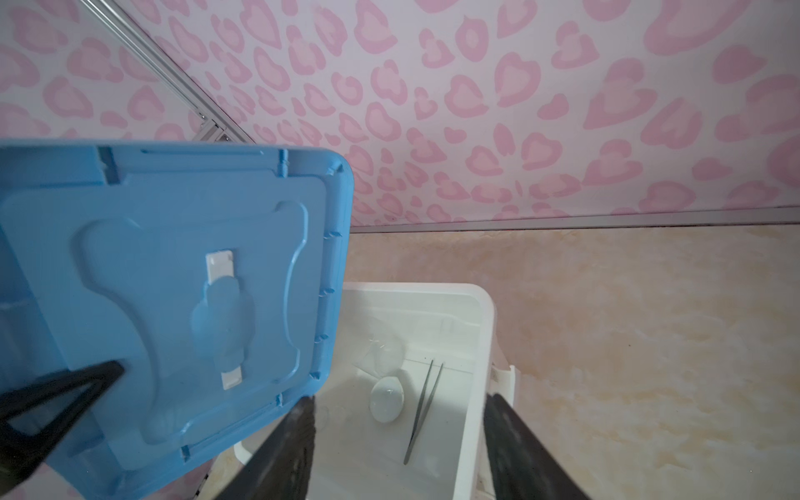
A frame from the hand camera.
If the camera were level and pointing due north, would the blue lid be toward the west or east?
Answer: West.
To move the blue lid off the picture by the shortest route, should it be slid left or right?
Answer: Left.
